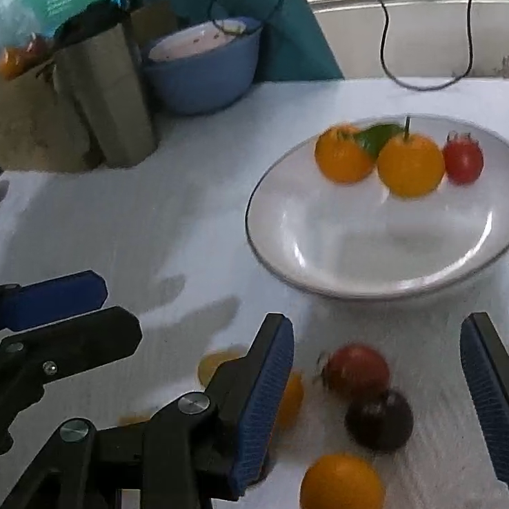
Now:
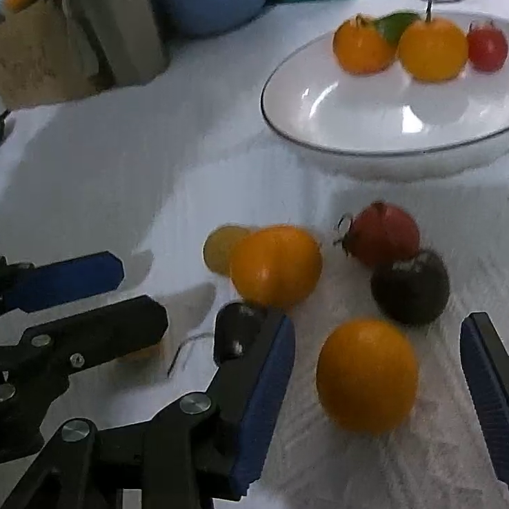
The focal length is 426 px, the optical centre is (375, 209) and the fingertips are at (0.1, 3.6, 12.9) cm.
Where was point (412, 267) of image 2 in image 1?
[380, 411]
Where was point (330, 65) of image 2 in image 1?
[312, 172]
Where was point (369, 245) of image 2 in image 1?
[344, 382]
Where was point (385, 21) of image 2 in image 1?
[365, 134]
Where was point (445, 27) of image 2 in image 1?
[422, 145]
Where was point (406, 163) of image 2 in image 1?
[378, 304]
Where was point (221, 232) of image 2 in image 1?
[209, 357]
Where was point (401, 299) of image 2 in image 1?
[371, 428]
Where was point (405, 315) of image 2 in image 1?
[374, 442]
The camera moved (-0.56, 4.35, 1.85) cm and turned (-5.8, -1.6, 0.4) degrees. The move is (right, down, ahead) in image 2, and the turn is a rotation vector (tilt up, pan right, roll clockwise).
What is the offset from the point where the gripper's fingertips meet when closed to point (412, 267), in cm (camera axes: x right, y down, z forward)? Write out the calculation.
In image 1: (380, 411)
Lens distortion: too large to triangulate
Estimated depth ≈ 14.6 cm
Right of the camera = (x - centre x) * depth / focal length = (412 - 375) * 14.6 / 426 = 1.3 cm
Down from the camera = (y - centre y) * depth / focal length = (267 - 209) * 14.6 / 426 = 2.0 cm
Offset = (right, down, depth) - fingertips = (1.3, 2.0, 14.6) - (0.1, 3.6, 12.9) = (1.2, -1.6, 1.7) cm
If I closed now, would that point be between the fingertips? no
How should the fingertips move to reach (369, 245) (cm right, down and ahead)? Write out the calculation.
In image 1: (344, 382)
Lens distortion: too large to triangulate
Estimated depth ≈ 16.0 cm
Right of the camera = (x - centre x) * depth / focal length = (369 - 375) * 16.0 / 426 = -0.2 cm
Down from the camera = (y - centre y) * depth / focal length = (245 - 209) * 16.0 / 426 = 1.4 cm
Offset = (right, down, depth) - fingertips = (-0.2, 1.4, 16.0) - (0.1, 3.6, 12.9) = (-0.3, -2.2, 3.1) cm
If I closed now, would that point be between the fingertips? no
